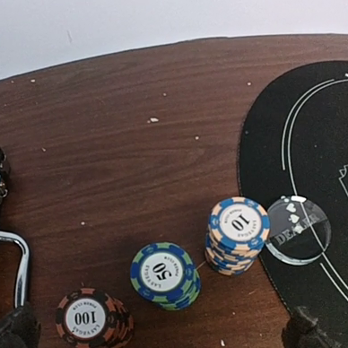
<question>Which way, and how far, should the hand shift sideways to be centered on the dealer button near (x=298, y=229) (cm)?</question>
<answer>Right: 11.5 cm</answer>
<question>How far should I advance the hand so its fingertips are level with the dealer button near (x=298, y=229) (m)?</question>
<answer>Approximately 0.129 m</answer>
